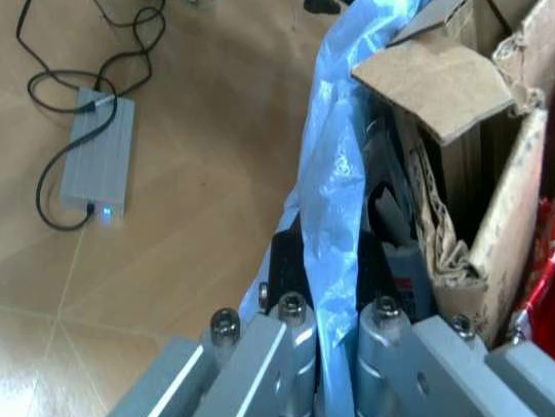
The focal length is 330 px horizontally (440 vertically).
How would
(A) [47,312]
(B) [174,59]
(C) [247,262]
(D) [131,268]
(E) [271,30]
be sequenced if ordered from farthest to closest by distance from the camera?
(E) [271,30]
(B) [174,59]
(C) [247,262]
(D) [131,268]
(A) [47,312]

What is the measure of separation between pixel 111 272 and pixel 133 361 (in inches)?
6.38

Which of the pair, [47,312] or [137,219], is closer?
[47,312]

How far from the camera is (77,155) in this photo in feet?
2.618

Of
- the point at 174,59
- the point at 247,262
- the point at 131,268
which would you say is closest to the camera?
the point at 131,268

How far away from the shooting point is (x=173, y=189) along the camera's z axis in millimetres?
910

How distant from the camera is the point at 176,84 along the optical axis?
41.16 inches

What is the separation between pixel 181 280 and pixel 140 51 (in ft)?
1.836

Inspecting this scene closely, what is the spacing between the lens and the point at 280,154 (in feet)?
3.636

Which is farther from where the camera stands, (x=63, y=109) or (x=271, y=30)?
(x=271, y=30)

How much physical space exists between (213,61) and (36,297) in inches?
29.01

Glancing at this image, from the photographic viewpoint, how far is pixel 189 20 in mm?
1168

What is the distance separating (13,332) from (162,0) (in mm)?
870

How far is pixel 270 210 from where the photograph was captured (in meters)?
1.009

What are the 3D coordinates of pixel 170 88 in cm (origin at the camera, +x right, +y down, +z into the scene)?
(-32.3, -27.1, 102.8)

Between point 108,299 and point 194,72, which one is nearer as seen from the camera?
point 108,299

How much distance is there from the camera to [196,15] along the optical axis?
1.191 meters

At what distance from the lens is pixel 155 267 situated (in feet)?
2.680

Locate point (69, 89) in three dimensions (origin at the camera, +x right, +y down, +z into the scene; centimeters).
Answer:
(-54.3, -23.1, 89.1)

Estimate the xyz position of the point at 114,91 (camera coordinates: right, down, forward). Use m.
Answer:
(-0.451, -0.241, 0.942)

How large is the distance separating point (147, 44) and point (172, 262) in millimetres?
547

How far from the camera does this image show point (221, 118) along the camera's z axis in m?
1.066

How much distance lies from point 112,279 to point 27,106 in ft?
1.281
